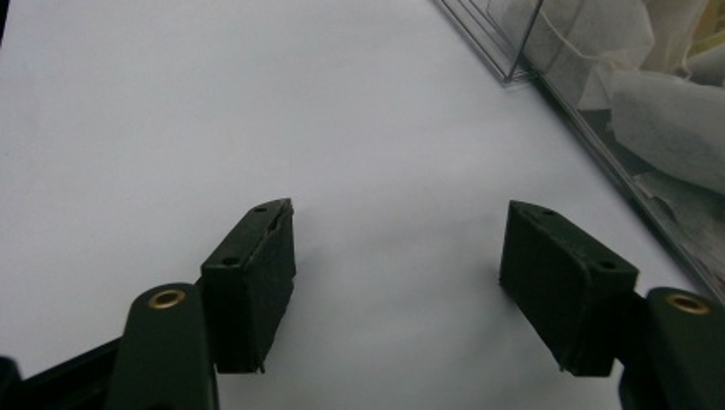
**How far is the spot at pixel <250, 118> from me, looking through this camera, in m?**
Estimated at 0.142 m.

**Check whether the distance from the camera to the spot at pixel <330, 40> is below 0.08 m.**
No.

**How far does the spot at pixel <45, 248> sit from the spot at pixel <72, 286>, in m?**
I'd say 0.019 m.

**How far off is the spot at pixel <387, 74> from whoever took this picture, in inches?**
The camera is 6.0 in from the spot at pixel <387, 74>.

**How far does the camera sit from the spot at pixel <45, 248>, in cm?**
Estimated at 11.7 cm.

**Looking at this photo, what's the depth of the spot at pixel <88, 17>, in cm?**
Approximately 17.5 cm.

